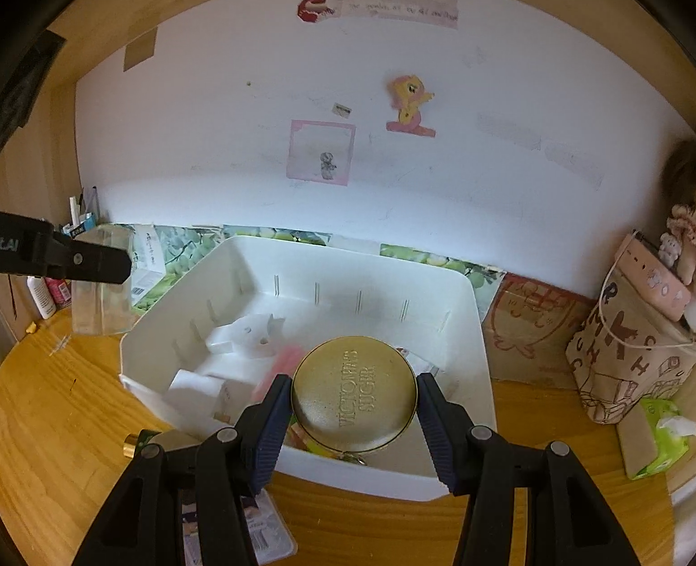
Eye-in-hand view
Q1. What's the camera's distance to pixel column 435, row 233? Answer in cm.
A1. The depth is 30.4 cm.

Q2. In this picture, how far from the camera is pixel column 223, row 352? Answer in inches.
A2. The camera is 11.6 in from pixel column 223, row 352.

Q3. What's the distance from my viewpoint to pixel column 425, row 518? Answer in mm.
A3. I'd say 162 mm.

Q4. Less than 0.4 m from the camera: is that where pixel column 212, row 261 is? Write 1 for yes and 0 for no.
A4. 1

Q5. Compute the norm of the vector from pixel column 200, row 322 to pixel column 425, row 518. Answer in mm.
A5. Roughly 319 mm.

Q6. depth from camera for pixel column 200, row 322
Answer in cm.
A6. Close to 30.5 cm.

